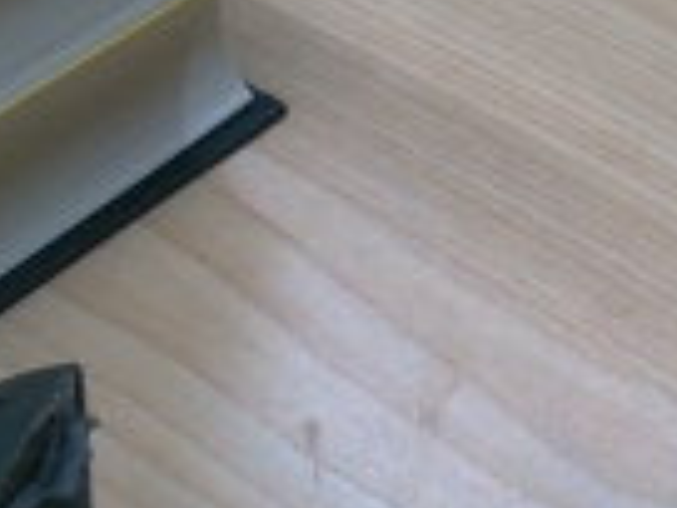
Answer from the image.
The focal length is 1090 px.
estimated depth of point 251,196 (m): 0.180
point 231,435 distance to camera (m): 0.151
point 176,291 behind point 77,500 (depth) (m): 0.081
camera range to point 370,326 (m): 0.165
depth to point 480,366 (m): 0.161
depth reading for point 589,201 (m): 0.183
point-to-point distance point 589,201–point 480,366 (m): 0.039
